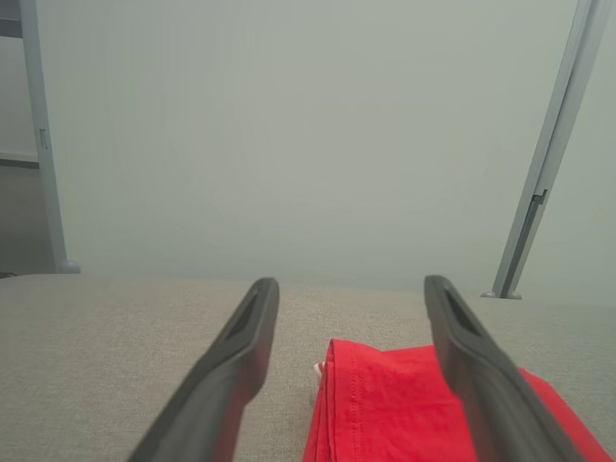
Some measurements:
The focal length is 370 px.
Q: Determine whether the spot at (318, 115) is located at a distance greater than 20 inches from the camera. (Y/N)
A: Y
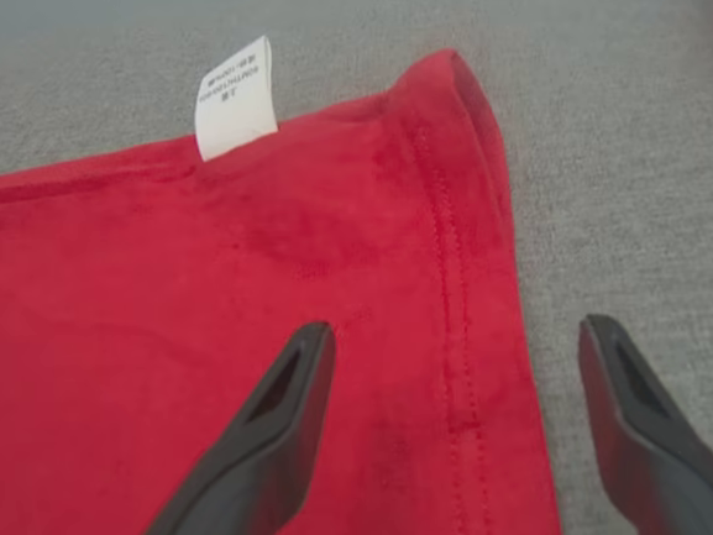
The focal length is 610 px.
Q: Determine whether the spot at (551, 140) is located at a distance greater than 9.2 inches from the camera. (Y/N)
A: N
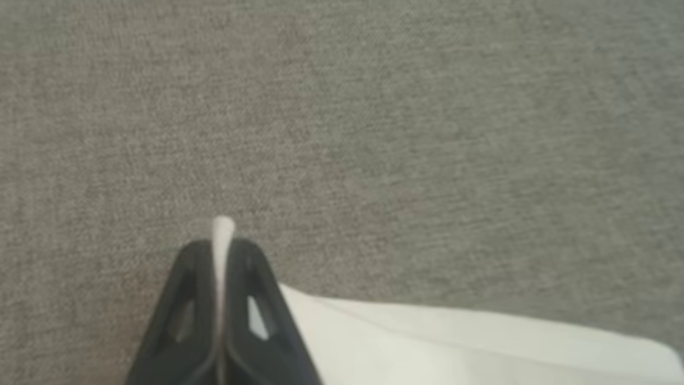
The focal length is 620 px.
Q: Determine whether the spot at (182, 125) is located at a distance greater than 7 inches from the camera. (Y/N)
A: N
